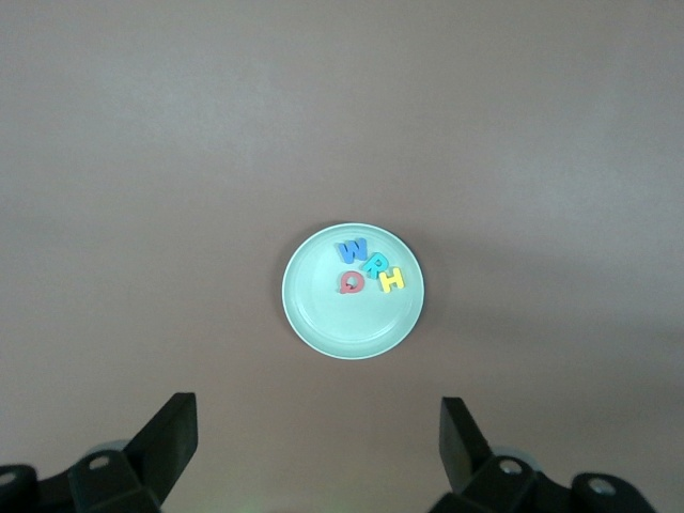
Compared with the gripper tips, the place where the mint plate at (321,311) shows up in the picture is higher.
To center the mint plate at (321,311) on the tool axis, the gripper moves 0.026 m to the left and 0.051 m down.
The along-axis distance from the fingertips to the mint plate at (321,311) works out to 0.442 m.
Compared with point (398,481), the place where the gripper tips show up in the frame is higher.
